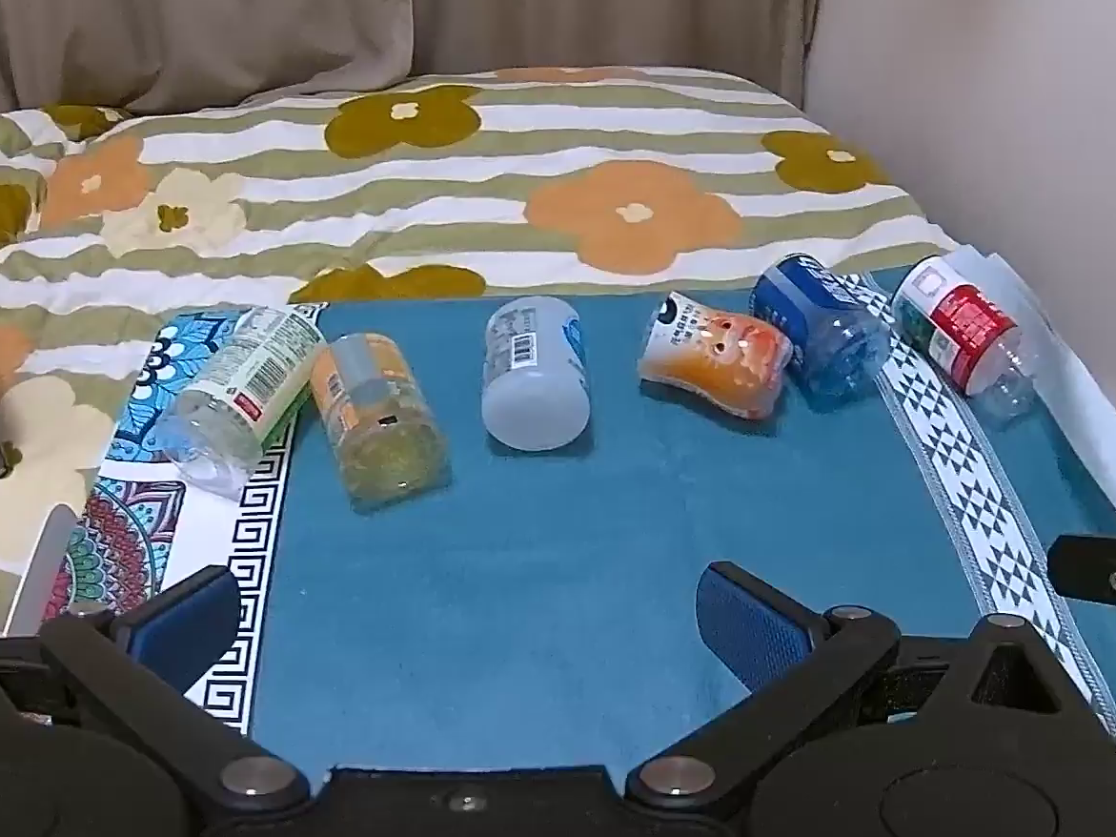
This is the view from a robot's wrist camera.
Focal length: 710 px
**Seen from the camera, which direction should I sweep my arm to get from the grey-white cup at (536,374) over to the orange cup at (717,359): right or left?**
right

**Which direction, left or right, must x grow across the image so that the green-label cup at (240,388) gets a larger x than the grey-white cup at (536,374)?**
left

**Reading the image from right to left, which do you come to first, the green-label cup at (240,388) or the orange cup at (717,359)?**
the orange cup

